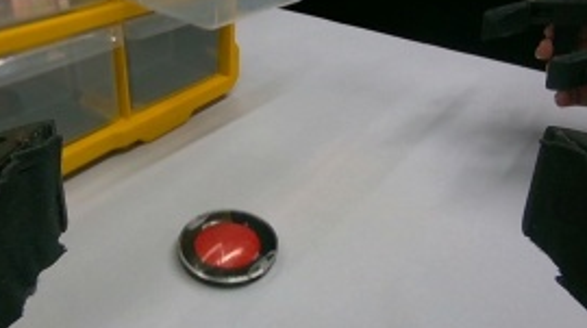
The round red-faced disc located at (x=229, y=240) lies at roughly 11.6 inches from the camera.
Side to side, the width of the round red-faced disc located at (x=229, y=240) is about 2.3 inches.
